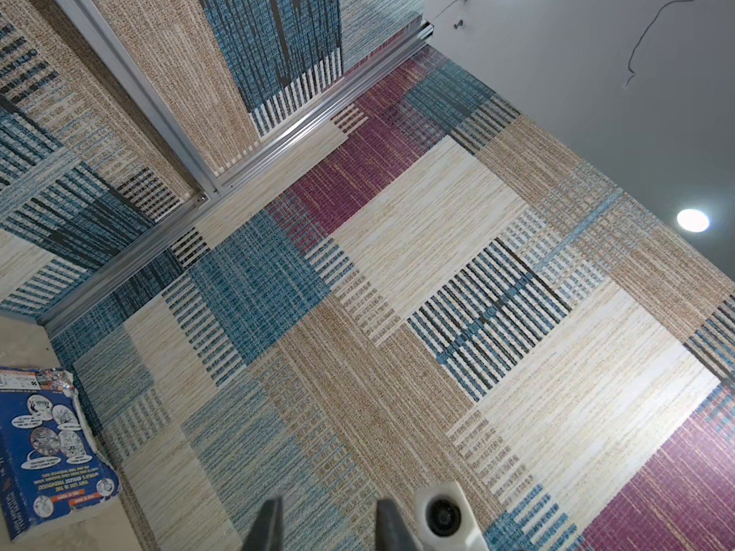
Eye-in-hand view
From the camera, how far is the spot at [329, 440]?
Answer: roughly 23.9 in
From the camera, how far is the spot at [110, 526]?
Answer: roughly 19.2 in
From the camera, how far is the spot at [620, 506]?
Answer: roughly 22.9 in
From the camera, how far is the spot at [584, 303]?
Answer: roughly 25.8 in
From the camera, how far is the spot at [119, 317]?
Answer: roughly 26.3 in
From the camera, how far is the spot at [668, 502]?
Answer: roughly 23.0 in
